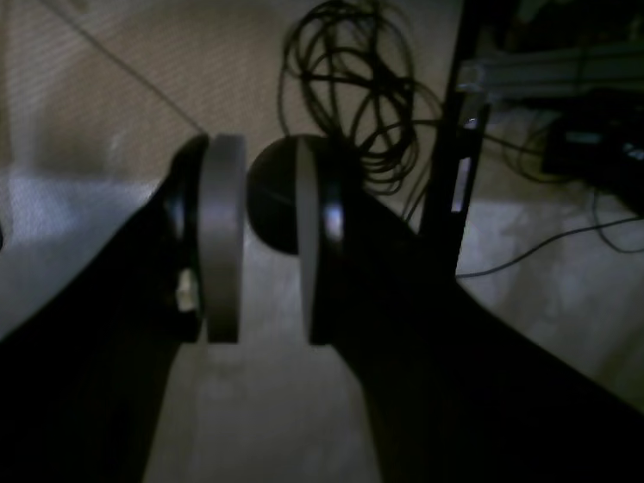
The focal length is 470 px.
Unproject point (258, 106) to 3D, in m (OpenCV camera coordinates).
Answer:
(-0.107, -0.225, 0.769)

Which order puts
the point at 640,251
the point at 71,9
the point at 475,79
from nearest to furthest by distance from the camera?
the point at 71,9, the point at 475,79, the point at 640,251

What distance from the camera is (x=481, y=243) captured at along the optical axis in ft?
3.34

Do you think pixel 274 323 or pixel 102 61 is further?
pixel 274 323

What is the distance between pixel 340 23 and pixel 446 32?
0.21 m

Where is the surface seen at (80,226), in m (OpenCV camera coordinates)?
(-0.385, -0.023, 0.713)

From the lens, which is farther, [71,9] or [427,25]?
[427,25]

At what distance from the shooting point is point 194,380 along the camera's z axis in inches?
33.61

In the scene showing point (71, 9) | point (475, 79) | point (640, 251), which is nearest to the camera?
point (71, 9)

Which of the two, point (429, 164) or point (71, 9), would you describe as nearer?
point (71, 9)

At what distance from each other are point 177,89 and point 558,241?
860 mm

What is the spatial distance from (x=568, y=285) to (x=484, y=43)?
22.87 inches

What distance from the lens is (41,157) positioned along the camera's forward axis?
66.6 cm

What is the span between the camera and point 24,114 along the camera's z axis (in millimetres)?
641

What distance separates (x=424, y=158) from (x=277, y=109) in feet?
0.98

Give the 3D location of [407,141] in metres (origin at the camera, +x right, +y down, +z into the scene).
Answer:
(0.153, -0.185, 0.883)

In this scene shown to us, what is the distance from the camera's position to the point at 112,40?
0.66 m

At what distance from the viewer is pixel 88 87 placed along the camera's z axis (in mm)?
665

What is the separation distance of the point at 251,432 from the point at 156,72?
685 millimetres

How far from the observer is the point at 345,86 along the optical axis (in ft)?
2.66

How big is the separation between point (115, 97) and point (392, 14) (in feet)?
1.60

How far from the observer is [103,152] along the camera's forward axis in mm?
698

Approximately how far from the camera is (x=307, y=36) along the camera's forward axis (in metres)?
0.77
